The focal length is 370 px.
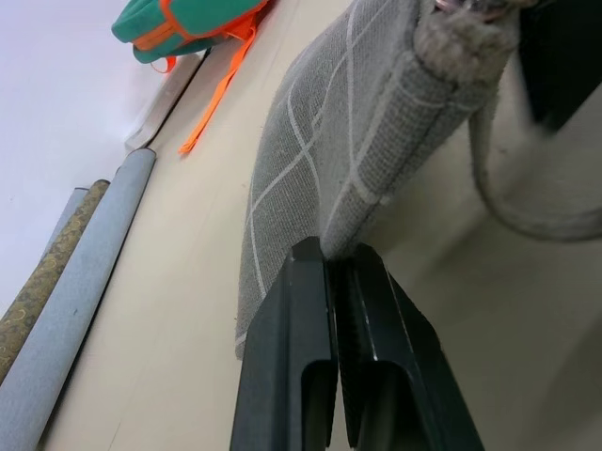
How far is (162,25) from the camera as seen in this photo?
0.456 m

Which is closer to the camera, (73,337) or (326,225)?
(326,225)

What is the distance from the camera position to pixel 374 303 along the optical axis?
0.066 metres

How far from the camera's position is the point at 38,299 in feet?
1.475

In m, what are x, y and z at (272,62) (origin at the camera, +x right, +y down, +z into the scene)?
(-0.028, -0.164, 0.367)

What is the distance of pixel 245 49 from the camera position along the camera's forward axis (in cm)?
45.0

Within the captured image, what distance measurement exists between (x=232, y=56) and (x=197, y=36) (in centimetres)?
5.1

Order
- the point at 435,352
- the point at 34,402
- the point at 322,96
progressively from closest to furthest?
1. the point at 435,352
2. the point at 322,96
3. the point at 34,402

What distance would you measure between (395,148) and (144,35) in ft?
1.746

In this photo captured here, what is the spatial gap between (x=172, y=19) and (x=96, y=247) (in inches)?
11.43

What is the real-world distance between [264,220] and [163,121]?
1.981 ft

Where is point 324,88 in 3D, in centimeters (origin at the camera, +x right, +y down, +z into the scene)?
(0.8, -4.4, 11.7)

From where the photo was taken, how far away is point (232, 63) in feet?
1.514

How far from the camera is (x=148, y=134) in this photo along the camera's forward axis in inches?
25.28

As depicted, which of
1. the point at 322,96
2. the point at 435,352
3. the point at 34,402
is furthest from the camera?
the point at 34,402

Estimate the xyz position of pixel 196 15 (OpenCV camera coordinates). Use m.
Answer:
(-0.122, -0.249, 0.429)

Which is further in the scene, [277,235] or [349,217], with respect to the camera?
[277,235]

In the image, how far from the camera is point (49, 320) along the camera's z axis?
37.6cm

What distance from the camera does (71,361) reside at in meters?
0.372

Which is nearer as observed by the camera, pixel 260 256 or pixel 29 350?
pixel 260 256

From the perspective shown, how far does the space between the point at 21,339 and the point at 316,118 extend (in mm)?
455

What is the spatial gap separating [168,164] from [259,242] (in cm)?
43.9

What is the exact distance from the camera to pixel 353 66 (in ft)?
0.310
